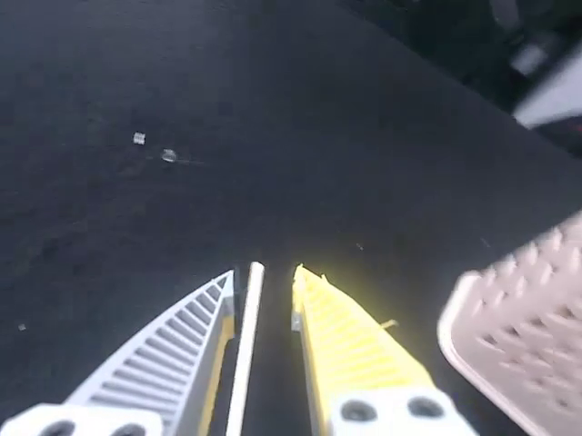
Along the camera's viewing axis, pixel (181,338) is 3.9 inches out.
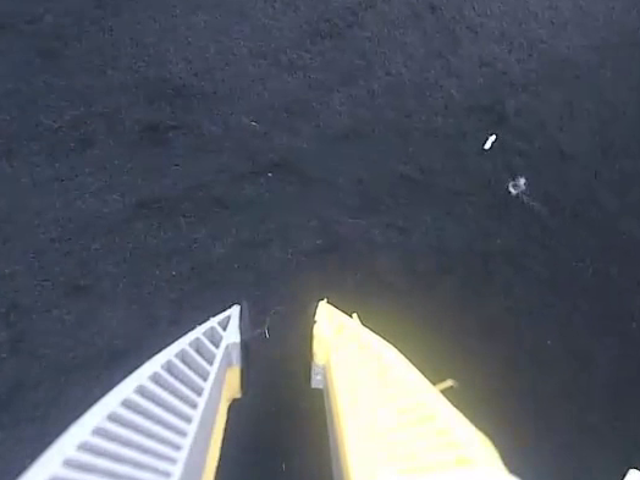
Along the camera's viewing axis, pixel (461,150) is 8.5 inches out.
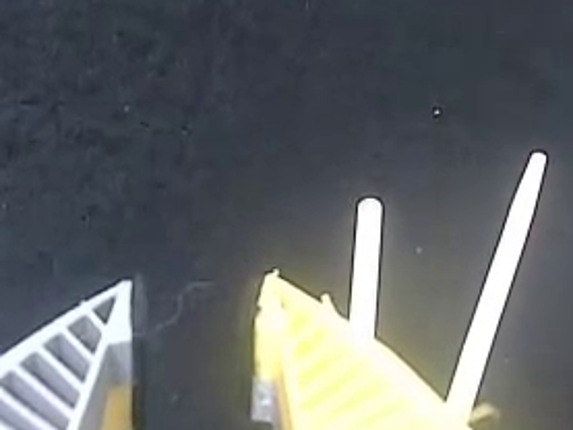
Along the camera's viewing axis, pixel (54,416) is 3.9 inches out.
